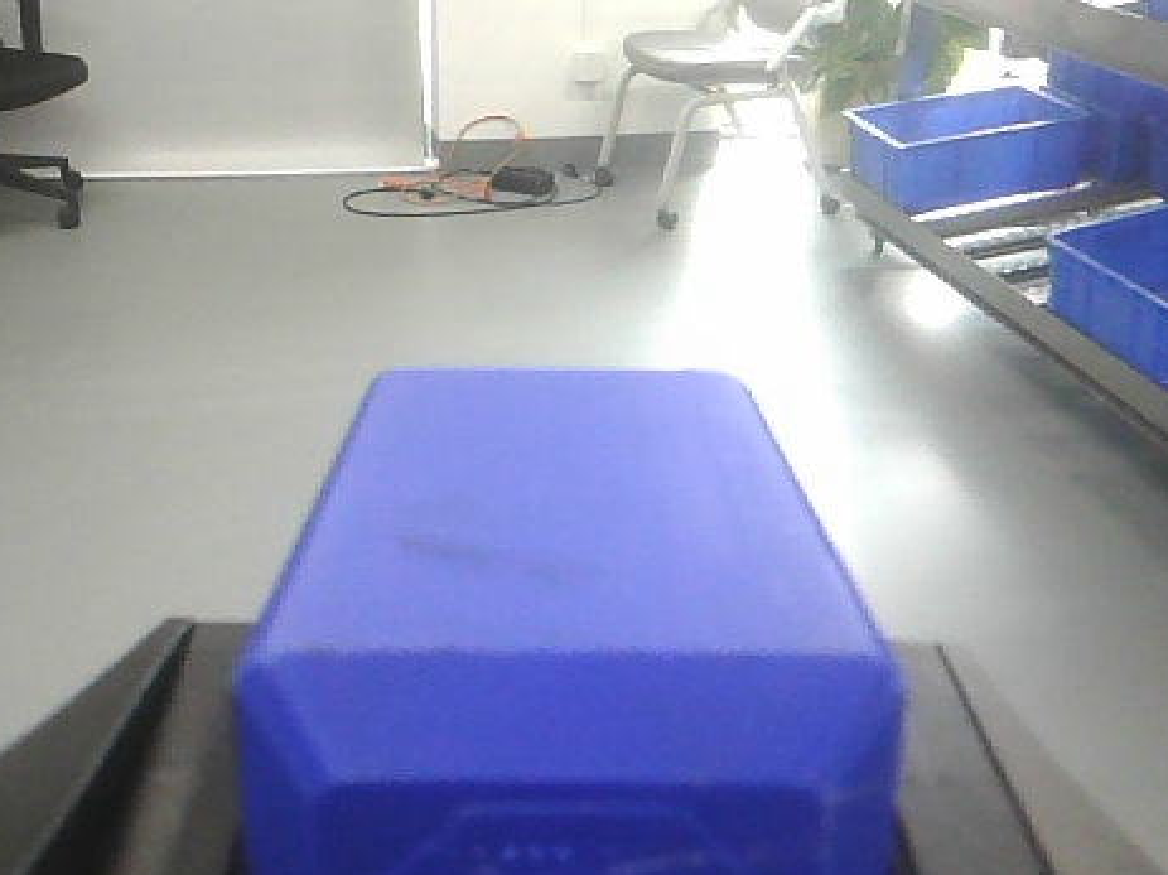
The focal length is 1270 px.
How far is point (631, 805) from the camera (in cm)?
7.7
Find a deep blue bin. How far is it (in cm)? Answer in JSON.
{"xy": [568, 692], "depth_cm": 8.0}
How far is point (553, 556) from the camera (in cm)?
9.3
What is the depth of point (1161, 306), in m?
2.01
